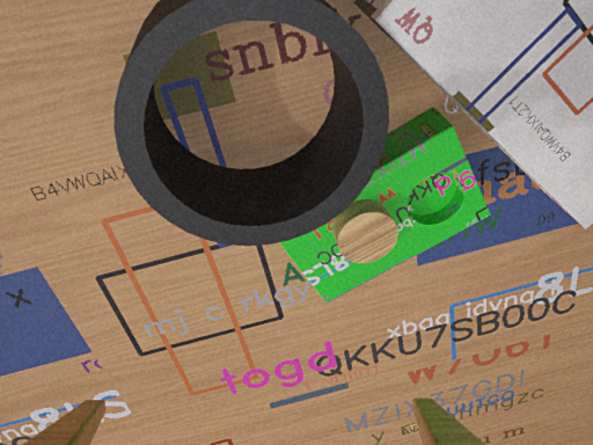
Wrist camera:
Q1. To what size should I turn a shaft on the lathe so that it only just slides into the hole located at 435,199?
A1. 2.7 cm

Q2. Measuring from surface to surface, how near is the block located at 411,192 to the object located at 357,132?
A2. 0.6 cm

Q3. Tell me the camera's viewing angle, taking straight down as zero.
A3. 35°

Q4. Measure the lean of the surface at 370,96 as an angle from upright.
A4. 90°

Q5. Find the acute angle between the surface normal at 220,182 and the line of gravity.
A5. 90°

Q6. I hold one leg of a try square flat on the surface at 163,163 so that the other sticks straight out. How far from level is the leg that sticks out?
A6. 0°

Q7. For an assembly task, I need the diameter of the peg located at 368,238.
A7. 2.7 cm

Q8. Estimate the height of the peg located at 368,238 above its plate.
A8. 1.1 cm

